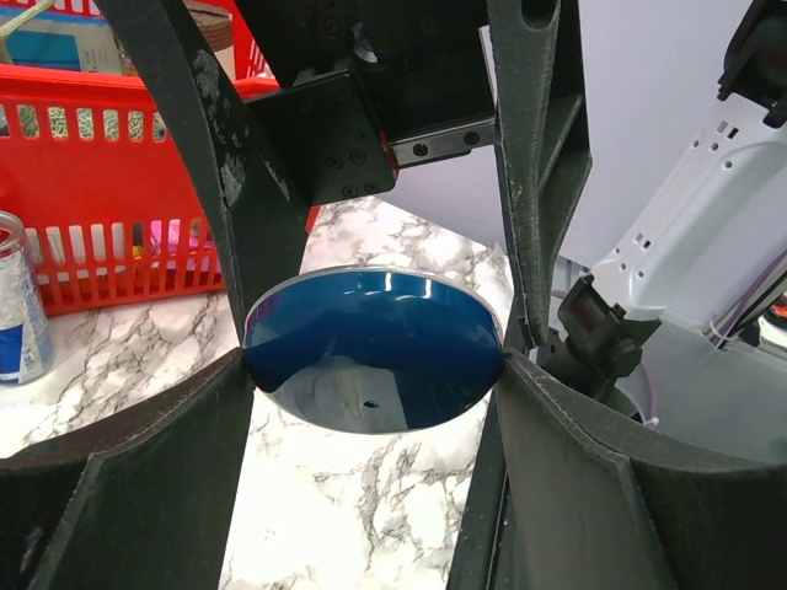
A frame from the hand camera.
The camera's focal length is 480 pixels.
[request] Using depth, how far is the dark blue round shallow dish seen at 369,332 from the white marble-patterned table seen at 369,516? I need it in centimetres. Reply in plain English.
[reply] Roughly 32.3 centimetres in a straight line.
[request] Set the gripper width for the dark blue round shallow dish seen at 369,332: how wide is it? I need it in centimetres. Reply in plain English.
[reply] Around 6.7 centimetres across.
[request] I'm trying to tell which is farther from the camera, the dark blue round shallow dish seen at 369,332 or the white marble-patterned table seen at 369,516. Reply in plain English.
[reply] I'd go with the white marble-patterned table.
